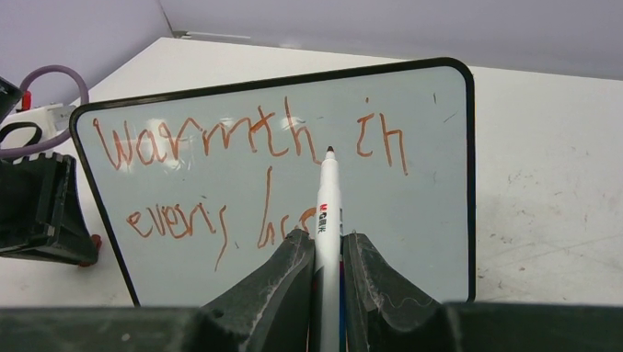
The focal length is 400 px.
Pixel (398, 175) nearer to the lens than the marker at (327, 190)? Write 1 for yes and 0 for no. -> 0
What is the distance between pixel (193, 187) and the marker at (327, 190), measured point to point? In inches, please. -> ~7.3 inches
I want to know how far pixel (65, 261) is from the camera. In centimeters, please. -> Estimated at 45.0 centimeters.
